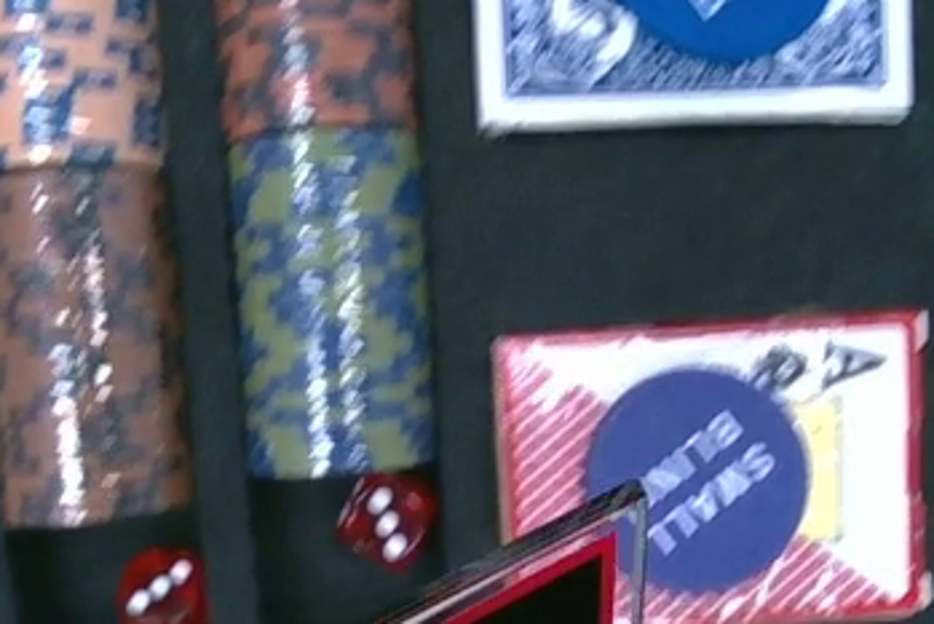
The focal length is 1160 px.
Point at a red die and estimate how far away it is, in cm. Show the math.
Pixel: (159, 593)
Endpoints: (119, 602), (204, 602)
Size in the image = 204 - 119 = 85 px
Real size ~ 1.8 cm
Distance from the camera = focal length * real size / size in the image = 1160 * 1.8 / 85 = 24.6 cm
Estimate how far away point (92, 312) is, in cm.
22.3
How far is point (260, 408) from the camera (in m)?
0.233
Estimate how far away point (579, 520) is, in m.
0.143
